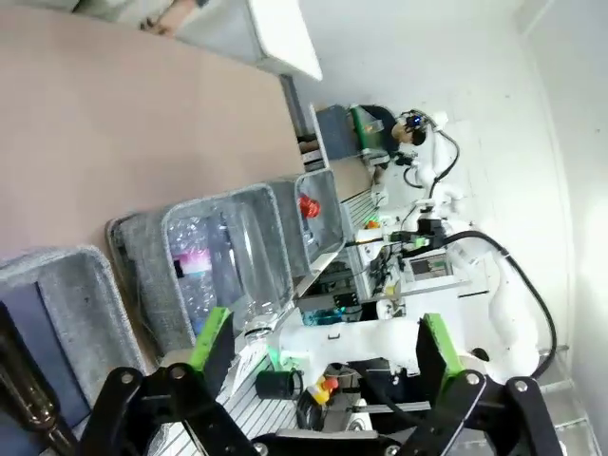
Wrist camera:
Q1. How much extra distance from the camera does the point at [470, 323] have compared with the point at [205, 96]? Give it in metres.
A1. 2.65

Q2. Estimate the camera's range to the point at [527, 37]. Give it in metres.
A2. 2.43

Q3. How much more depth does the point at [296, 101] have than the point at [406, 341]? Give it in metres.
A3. 2.41

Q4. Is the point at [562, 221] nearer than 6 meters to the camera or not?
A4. yes

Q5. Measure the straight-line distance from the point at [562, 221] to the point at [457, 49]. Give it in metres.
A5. 1.98

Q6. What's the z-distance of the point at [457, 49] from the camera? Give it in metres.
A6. 2.70

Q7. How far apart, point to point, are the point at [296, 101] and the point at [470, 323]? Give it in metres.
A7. 2.90

